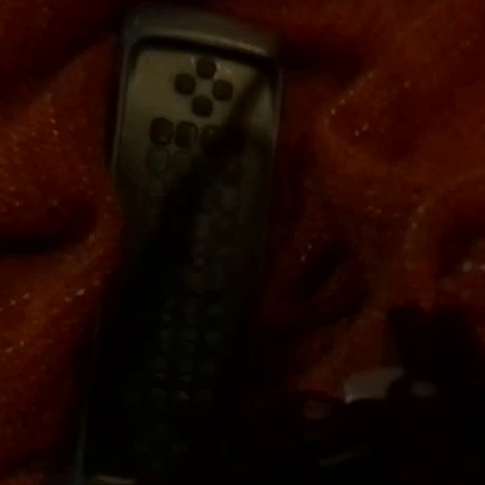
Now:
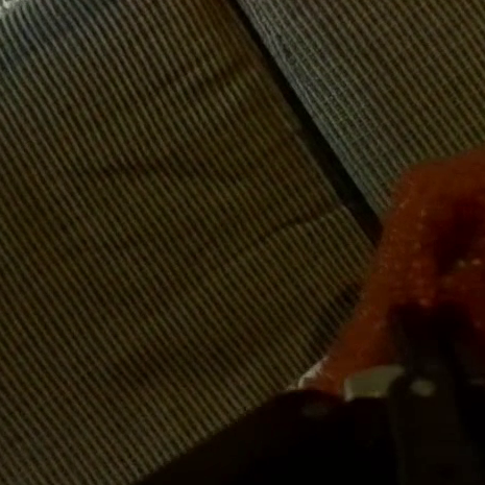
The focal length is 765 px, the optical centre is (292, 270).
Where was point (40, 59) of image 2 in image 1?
out of view
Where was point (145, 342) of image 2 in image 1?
out of view
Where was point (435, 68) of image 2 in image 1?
out of view
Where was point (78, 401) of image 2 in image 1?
out of view
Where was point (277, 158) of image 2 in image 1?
out of view
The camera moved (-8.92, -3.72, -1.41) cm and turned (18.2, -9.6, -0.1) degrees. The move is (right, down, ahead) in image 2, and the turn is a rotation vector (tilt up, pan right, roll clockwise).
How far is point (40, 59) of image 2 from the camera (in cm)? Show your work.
Same point in image 1: out of view, so can't triangulate
Depth ≈ 48.8 cm
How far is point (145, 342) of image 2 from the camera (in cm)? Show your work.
Same point in image 1: out of view, so can't triangulate
Depth ≈ 47.2 cm
